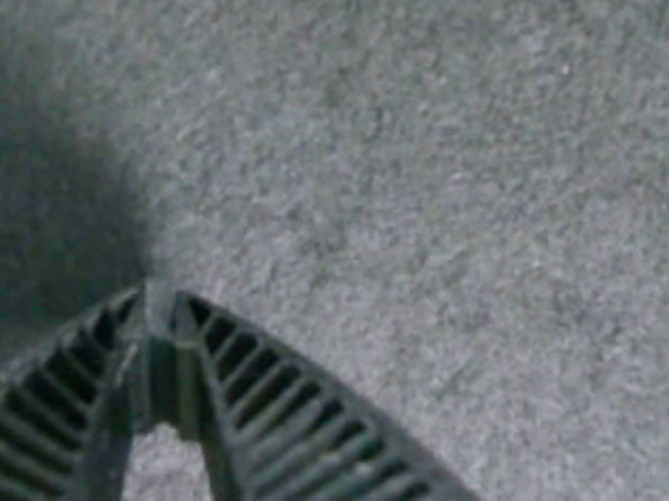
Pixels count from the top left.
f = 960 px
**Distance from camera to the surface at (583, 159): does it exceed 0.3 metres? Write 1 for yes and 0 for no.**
0

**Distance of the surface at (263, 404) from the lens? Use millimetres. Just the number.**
103

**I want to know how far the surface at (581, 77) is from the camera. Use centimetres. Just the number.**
15.2

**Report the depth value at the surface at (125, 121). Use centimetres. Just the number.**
13.9

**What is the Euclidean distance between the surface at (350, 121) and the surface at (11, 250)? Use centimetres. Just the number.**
5.4

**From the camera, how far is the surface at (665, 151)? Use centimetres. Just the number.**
15.7

